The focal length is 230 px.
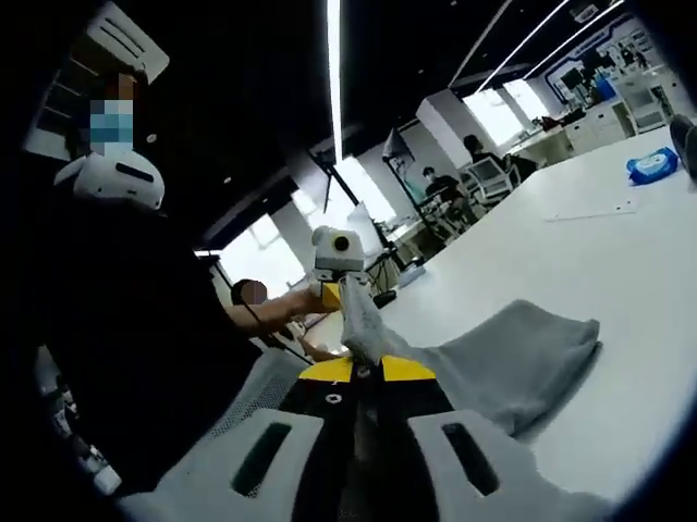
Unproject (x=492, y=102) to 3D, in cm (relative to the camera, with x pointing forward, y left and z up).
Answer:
(426.5, -340.5, 390.8)

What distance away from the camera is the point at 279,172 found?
12.358 ft

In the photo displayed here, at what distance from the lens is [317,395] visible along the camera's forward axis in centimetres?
7.0

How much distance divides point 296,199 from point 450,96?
4.053 m

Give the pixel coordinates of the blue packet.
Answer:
(653,163)

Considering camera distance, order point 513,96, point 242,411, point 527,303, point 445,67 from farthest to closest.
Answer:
point 513,96, point 445,67, point 527,303, point 242,411

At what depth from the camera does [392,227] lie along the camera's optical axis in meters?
3.683

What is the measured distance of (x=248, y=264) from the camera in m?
4.708

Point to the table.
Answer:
(611,283)

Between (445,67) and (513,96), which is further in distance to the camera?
(513,96)

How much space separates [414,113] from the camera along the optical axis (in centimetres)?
442.4

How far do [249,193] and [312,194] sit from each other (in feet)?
10.176

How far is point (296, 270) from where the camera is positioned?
4.758 m

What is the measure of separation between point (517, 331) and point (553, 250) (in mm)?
222

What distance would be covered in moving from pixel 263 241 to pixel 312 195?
12.833 ft

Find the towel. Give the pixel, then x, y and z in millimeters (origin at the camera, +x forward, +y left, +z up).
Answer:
(512, 359), at (224, -193, -136)

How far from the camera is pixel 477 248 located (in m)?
0.660

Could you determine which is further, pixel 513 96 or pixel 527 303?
pixel 513 96

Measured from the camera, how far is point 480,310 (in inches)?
14.92

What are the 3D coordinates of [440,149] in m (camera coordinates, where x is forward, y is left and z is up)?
(4.642, -1.809, 2.374)
